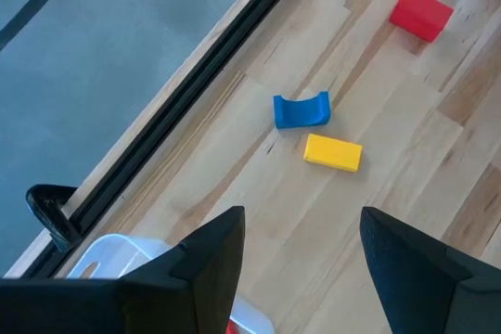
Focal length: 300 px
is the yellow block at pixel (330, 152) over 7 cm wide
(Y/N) N
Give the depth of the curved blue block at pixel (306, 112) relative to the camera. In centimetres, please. 34.7 cm
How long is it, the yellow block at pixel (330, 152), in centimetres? 5.9 cm
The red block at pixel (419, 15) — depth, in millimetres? 342 mm
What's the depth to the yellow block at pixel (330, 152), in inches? 13.2 in
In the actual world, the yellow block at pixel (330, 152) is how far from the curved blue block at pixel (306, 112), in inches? 2.2 in
